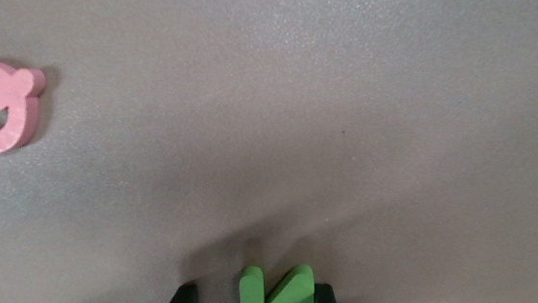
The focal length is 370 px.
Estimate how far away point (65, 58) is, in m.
0.132
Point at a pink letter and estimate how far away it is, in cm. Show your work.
Position in the image: (1, 107)
Endpoints: (8, 65), (8, 151)
Span in the image = 151 - 65 = 86 px
Physical span ≈ 3.0 cm
Depth = focal length × physical span / span in the image = 370 × 3.0 / 86 = 12.9 cm
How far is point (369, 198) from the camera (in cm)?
14.4
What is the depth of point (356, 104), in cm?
13.6
